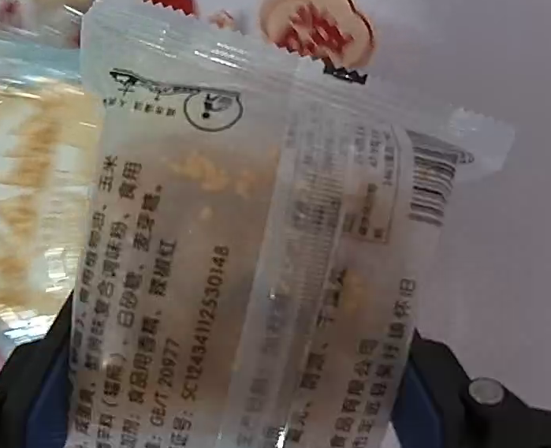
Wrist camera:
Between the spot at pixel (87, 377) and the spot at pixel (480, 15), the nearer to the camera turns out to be the spot at pixel (87, 377).
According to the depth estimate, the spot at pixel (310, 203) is 8.7 centimetres from the camera.
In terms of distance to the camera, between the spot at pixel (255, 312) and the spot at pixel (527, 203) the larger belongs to the spot at pixel (527, 203).
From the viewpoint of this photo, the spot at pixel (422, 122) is 10.3 centimetres away.
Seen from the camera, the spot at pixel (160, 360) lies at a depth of 8.7 centimetres.
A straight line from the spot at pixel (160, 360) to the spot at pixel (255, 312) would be 2.0 centimetres long.
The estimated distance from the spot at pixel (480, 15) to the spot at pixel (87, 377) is 20.1 centimetres.
